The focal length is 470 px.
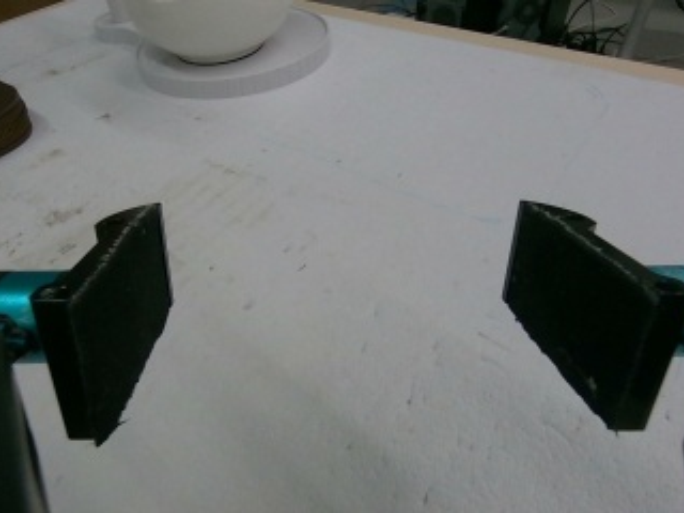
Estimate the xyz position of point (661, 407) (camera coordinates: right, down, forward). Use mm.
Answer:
(110, 52, 170)

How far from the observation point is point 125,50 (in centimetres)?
42.1

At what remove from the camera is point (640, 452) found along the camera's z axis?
0.159 m

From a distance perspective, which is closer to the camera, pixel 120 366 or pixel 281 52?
pixel 120 366

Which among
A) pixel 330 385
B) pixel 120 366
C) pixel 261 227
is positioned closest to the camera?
pixel 120 366

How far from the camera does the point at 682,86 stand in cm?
33.2

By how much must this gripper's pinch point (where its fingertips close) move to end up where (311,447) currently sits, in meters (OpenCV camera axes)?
(-0.010, 0.059, 0.046)

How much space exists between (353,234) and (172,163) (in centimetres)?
13.1

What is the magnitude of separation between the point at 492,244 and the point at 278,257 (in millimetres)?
102

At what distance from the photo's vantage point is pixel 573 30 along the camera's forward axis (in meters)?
1.871

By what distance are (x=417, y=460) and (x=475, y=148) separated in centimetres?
19.2

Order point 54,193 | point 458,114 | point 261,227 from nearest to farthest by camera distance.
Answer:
point 261,227 → point 54,193 → point 458,114

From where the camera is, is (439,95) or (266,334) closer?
(266,334)

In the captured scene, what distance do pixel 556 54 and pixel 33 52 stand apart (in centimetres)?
47.5

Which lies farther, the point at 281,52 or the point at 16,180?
the point at 281,52

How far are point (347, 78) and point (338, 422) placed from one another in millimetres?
275

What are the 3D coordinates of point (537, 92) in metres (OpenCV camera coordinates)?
(0.133, -0.112, 0.331)

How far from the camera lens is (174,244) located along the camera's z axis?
23.0 cm

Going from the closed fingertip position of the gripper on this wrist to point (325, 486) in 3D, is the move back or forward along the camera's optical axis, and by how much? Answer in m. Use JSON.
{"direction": "forward", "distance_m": 0.037}

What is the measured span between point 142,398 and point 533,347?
0.498ft

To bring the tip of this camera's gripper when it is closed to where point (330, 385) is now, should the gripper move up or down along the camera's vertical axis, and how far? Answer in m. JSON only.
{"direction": "down", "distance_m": 0.042}

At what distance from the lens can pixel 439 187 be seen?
0.851 ft

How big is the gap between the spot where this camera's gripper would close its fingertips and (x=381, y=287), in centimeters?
9.8

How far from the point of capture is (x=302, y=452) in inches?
6.22

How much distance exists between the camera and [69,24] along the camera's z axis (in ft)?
1.575

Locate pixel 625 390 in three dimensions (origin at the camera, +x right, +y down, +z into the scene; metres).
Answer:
(0.046, 0.022, 0.080)

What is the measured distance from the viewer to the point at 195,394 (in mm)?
172
